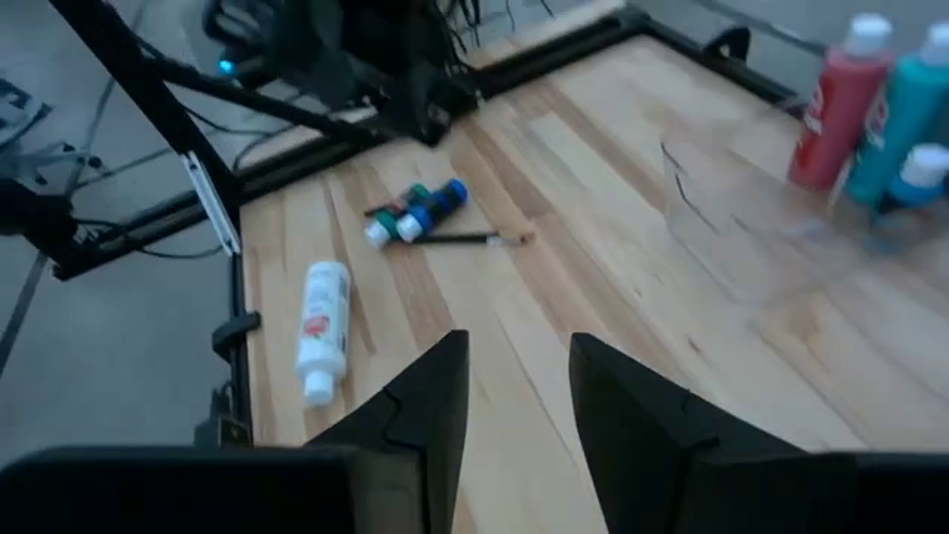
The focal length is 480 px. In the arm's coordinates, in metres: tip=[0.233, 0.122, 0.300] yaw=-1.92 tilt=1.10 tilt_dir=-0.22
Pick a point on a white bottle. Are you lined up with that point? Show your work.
White bottle: pixel (319, 334)
Spot straight below the gripper: below the image
Gap right in the image ~ -0.238 m
Gap up in the image ~ 0.215 m
Image right, in the arm's axes = (cos(yaw), sin(yaw)) = (cos(-1.92), sin(-1.92)) = (-0.342, -0.940)
Image up, in the arm's axes = (-sin(yaw), cos(yaw)) = (0.940, -0.342)
Move = gap right * image right + gap up * image up = -0.238 * (-0.342, -0.940) + 0.215 * (0.940, -0.342) = (0.283, 0.150) m
New position = tip + move = (0.233, 0.122) + (0.283, 0.150) = (0.516, 0.272) m
Distance to move = sqrt(0.283**2 + 0.150**2) = 0.320 m
Lined up (within 0.02 m)? 0.320 >= 0.02, so no
